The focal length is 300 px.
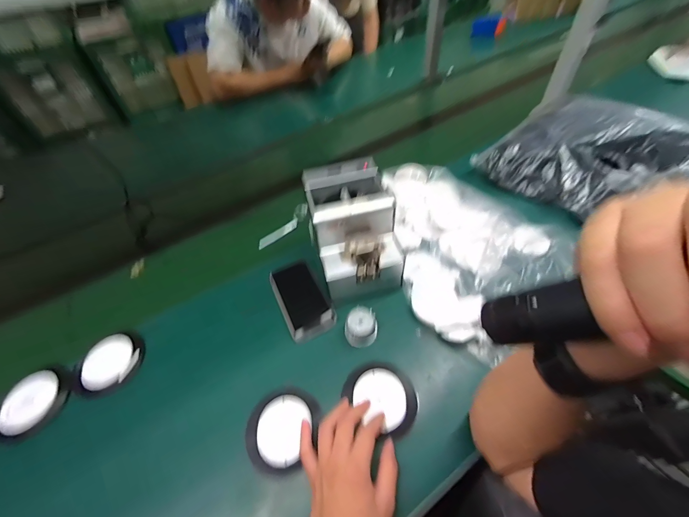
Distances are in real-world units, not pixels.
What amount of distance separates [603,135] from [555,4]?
1.25 m

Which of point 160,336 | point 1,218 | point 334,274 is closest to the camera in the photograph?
point 334,274

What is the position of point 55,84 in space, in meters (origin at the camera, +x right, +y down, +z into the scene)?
(-1.650, -0.994, 1.695)

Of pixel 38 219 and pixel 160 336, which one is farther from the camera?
pixel 38 219

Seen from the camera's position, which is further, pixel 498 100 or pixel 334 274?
pixel 498 100

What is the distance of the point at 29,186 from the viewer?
5.510 feet

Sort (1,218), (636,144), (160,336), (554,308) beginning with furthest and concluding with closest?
1. (1,218)
2. (636,144)
3. (160,336)
4. (554,308)

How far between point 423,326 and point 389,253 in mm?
125

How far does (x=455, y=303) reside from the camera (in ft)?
1.51

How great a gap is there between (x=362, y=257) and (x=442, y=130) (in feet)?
3.56

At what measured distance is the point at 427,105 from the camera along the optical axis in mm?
1256

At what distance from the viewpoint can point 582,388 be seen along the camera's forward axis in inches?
8.02

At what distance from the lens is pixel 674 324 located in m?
0.11

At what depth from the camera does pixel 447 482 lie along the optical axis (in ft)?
1.14

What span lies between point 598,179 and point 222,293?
2.507ft

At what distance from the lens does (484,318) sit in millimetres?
187

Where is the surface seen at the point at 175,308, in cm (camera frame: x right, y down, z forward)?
(-31.6, 9.4, 55.4)

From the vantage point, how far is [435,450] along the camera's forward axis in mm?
369

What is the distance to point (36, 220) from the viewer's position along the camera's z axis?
172.0 cm

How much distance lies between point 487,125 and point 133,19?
1.98m

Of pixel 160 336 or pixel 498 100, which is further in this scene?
pixel 498 100

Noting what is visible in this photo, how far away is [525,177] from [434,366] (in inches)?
17.73

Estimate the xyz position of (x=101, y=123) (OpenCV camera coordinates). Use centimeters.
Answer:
(-155.7, -86.6, 190.5)
